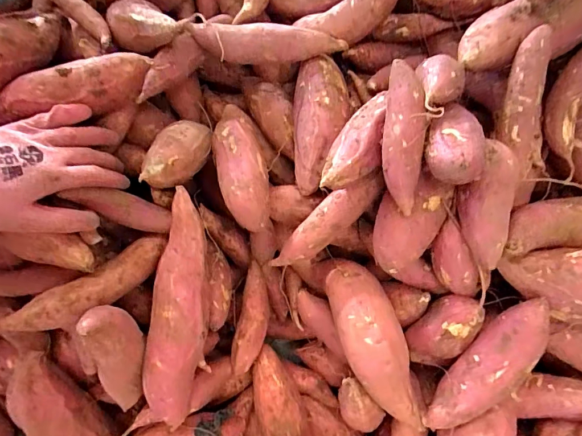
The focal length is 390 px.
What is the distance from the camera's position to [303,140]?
16.61 inches

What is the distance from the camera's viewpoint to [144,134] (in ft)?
1.502

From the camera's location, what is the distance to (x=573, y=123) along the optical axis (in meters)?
0.394

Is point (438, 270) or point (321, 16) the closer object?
point (438, 270)

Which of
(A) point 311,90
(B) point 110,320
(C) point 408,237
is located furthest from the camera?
(A) point 311,90

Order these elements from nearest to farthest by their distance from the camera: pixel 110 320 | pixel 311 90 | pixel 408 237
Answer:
1. pixel 110 320
2. pixel 408 237
3. pixel 311 90

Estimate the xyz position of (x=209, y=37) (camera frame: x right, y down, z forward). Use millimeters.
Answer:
(-92, -205, 445)

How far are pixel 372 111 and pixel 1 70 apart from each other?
0.357 m

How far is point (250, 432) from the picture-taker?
495 mm

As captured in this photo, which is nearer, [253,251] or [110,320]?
[110,320]

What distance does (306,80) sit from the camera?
0.424 meters

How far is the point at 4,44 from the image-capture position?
0.376 meters

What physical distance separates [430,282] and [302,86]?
0.834 ft

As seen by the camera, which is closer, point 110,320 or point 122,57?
point 110,320

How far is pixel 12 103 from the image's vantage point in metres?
0.375

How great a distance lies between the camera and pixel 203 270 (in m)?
0.400

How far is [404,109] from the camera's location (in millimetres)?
351

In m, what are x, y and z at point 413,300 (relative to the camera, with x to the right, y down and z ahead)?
(0.131, 0.089, 0.417)

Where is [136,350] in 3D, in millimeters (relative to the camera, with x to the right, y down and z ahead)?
(-148, 128, 374)

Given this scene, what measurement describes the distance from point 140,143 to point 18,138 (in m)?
0.134

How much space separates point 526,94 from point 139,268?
0.419 metres

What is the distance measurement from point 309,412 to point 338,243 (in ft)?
0.755

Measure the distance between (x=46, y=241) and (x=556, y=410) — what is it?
539 mm
